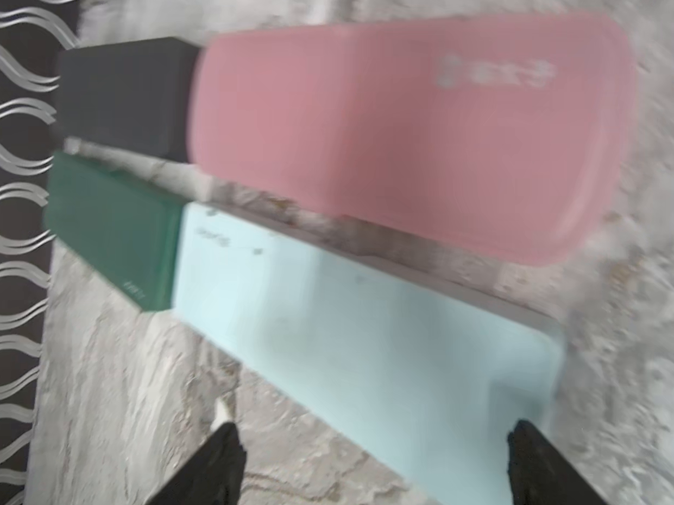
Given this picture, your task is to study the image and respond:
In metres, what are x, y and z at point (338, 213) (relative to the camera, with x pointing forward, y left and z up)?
(0.163, -0.001, 0.016)

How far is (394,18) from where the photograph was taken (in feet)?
0.523

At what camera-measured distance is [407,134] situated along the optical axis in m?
0.135

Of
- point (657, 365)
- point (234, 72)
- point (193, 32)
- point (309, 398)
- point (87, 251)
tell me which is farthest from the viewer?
point (87, 251)

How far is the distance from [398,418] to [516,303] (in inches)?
2.28

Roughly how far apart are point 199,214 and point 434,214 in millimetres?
141

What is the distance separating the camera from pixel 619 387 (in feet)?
0.355

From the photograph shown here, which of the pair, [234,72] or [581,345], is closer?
[581,345]

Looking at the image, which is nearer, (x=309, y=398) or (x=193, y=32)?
(x=309, y=398)

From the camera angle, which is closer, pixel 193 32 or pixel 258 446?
pixel 258 446

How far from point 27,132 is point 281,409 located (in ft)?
1.325

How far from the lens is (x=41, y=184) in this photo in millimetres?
435

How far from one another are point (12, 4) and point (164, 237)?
0.319m

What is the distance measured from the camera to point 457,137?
122 mm

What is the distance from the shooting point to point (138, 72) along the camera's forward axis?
24.9cm

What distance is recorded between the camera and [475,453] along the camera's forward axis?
11.3 centimetres

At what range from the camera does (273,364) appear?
17.4 cm

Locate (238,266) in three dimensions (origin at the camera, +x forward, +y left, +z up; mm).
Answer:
(193, 48, -6)

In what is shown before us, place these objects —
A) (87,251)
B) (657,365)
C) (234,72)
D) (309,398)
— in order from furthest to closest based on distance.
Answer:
(87,251), (234,72), (309,398), (657,365)

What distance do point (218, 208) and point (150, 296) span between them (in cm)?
7.8

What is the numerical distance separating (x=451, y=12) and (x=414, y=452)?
15.9cm

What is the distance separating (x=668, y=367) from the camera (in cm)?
10.0

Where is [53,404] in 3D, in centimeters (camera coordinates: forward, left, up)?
(42.4, 29.2, -14.7)
